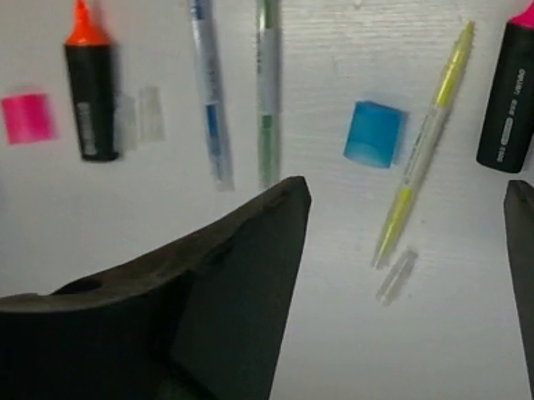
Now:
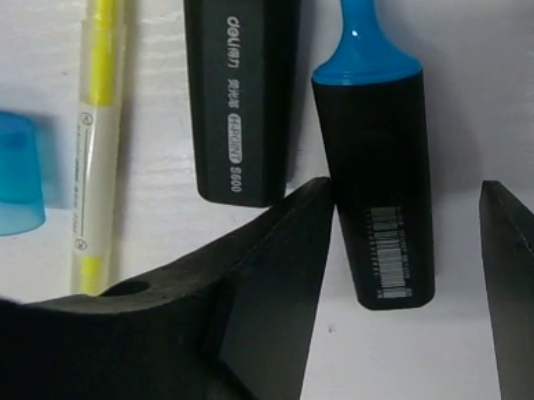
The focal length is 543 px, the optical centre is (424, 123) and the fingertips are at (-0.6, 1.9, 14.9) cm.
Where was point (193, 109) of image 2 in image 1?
[487, 114]
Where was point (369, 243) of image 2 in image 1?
out of view
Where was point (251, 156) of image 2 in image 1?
[512, 142]
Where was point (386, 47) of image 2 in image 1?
out of view
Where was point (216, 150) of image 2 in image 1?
[494, 136]
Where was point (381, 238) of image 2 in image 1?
out of view
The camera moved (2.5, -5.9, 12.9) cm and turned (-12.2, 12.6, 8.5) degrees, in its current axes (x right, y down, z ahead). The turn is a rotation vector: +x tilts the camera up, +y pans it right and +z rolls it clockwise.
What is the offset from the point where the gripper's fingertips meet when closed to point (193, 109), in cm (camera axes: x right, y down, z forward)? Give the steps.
Match in image 1: (487, 114)
Lens distortion: small
Without the rotation = (487, 114) rotated by (12.2, -12.6, -8.5) degrees = (356, -4)
Disparity in x = 356 - 193 = 163 px
Pixels from centre = 356 - 424 = -68 px
Depth = (focal length × move right - pixels from centre × move ahead) / disparity = (543 × 2.5 - (-68) × 12.9) / 163 = (1357.5 - (-877.2)) / 163 = 2234.7 / 163 = 13.7 cm
Right of the camera = (x - centre x) × depth / focal length = (193 - 424) × 13.7 / 543 = -5.8 cm
Down from the camera = (y - centre y) × depth / focal length = (109 - 123) × 13.7 / 543 = -0.4 cm
Offset = (right, down, depth) - fingertips = (-5.8, -0.4, 13.7) - (-0.6, 1.9, 14.9) = (-5.2, -2.3, -1.2) cm
Between the fingers? no
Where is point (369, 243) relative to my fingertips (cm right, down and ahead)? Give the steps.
Match in image 1: out of view, so can't triangulate
Estimated depth ≈ 14.8 cm
Right of the camera = (x - centre x) × depth / focal length = (369 - 424) × 14.8 / 543 = -1.5 cm
Down from the camera = (y - centre y) × depth / focal length = (243 - 123) × 14.8 / 543 = 3.3 cm
Offset = (right, down, depth) - fingertips = (-1.5, 3.3, 14.8) - (-0.6, 1.9, 14.9) = (-0.9, 1.4, -0.1) cm
Between the fingers? yes
